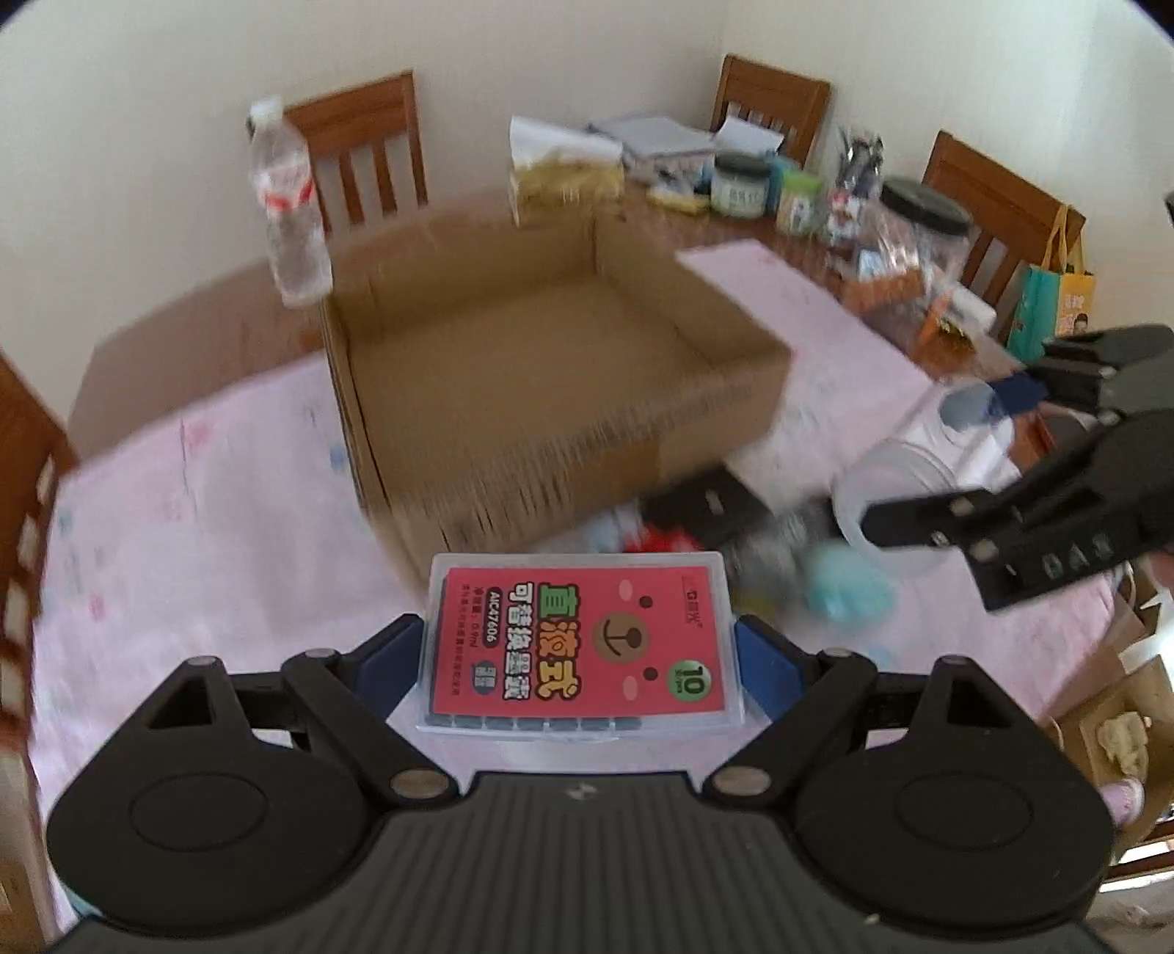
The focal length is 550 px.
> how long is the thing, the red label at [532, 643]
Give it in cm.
around 7.4 cm
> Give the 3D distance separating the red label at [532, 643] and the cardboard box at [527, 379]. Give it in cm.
around 26.9 cm
